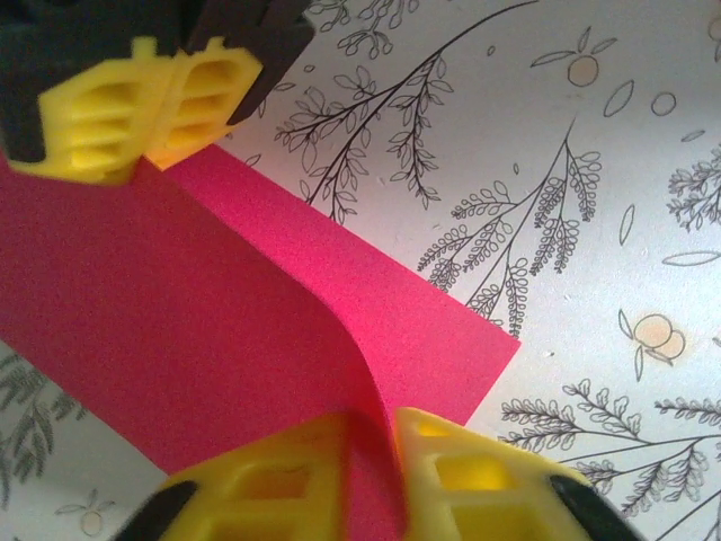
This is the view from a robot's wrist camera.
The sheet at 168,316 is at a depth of 12.5 cm.
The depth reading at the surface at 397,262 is 12.9 cm.
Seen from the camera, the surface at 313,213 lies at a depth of 13.2 cm.
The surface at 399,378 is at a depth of 12.2 cm.
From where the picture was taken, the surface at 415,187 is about 12.8 cm away.
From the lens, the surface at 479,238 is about 12.5 cm away.
